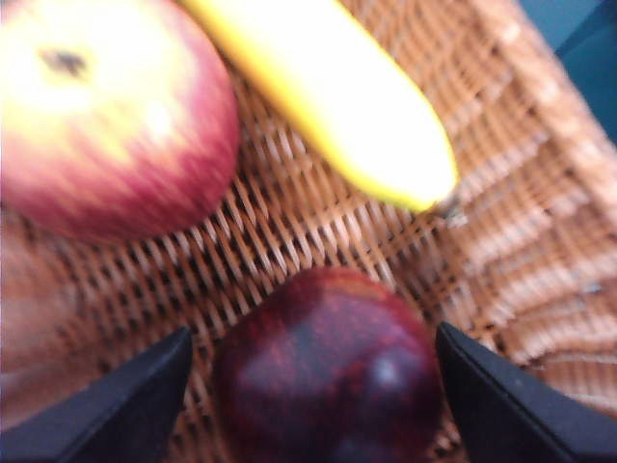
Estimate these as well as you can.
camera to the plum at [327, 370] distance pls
Somewhere near 9.8 centimeters.

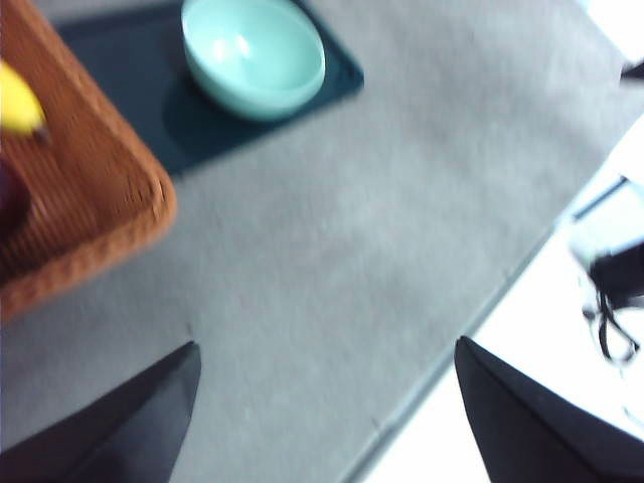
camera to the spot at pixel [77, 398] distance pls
Somewhere near 28.1 centimeters.

